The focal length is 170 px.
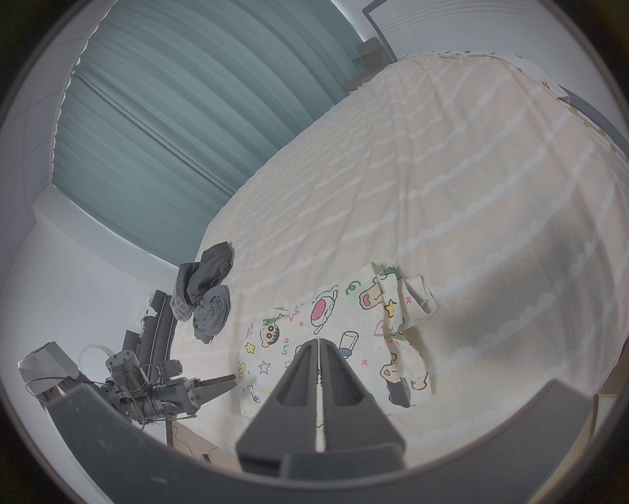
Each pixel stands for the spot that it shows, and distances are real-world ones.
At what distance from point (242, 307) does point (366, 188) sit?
0.42 m

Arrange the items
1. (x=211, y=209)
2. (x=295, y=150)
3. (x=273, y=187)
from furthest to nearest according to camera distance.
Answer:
1. (x=211, y=209)
2. (x=295, y=150)
3. (x=273, y=187)

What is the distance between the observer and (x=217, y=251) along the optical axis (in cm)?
64.2

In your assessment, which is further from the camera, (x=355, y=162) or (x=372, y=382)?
(x=355, y=162)

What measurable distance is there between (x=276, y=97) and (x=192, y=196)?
4.145 feet

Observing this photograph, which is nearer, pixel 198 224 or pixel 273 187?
pixel 273 187

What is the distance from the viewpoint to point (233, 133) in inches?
45.37

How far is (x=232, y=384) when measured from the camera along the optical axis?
0.20 metres

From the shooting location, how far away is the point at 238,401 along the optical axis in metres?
0.27

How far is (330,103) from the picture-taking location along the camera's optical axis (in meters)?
1.10

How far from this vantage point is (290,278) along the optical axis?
1.166 feet

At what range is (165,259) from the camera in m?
2.03

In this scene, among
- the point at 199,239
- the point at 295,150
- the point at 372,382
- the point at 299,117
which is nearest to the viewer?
the point at 372,382

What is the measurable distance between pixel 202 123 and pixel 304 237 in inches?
58.61

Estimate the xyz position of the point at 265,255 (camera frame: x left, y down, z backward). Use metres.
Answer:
(0.137, 0.010, -0.466)

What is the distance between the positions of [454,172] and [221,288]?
2.197 ft

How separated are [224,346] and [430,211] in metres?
0.56

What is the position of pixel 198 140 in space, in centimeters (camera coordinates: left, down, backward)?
(99.4, -95.6, -111.8)

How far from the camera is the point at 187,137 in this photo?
3.500 ft

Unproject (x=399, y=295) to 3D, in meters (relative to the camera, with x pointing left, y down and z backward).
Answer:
(-0.099, 0.050, -0.180)

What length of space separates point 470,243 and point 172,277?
2945 mm

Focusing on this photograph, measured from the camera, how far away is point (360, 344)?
0.585ft

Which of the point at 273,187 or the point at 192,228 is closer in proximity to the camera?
the point at 273,187
